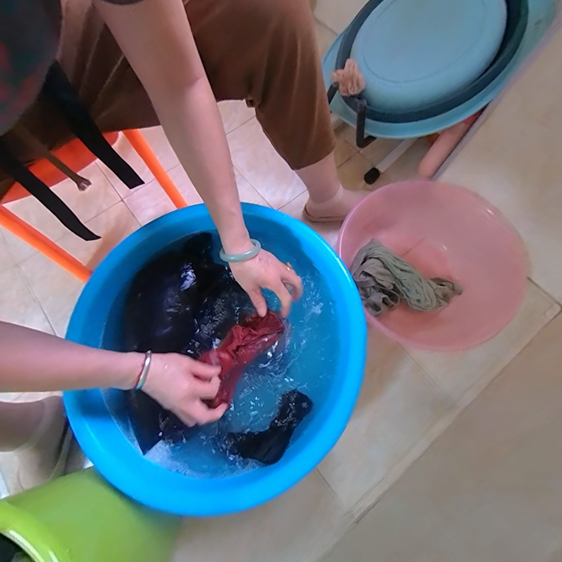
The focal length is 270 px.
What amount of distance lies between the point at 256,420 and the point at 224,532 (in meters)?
0.26

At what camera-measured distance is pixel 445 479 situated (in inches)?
17.73

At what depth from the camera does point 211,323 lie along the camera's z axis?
49.9cm

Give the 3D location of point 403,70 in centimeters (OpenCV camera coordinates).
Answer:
(24.9, -42.9, 55.1)

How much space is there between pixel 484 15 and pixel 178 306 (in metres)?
0.76

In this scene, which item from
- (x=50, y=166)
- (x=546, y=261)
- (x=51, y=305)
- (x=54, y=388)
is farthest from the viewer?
(x=51, y=305)

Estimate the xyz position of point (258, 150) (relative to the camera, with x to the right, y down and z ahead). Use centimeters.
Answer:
(-6.5, -37.2, 77.2)

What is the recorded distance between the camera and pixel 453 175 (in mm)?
639

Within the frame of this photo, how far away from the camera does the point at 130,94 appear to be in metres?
0.39

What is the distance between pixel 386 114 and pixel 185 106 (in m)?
0.43

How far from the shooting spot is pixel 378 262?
1.936 ft

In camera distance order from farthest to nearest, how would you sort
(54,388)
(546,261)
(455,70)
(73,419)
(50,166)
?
(546,261), (455,70), (50,166), (73,419), (54,388)

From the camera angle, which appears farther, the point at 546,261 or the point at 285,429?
the point at 546,261

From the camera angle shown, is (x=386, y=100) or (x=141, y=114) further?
(x=386, y=100)

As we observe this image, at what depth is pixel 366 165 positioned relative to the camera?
2.474ft

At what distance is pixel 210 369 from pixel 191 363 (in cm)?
3.7

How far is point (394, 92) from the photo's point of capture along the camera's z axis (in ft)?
1.81

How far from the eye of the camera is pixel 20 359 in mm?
296

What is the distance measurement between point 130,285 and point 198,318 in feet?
0.51

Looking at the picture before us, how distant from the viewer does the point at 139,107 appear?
1.339 ft

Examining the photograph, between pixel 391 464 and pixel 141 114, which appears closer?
pixel 141 114

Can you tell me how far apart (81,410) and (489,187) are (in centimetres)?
87.4

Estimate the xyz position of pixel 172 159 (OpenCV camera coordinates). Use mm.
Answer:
(-319, -358, 794)
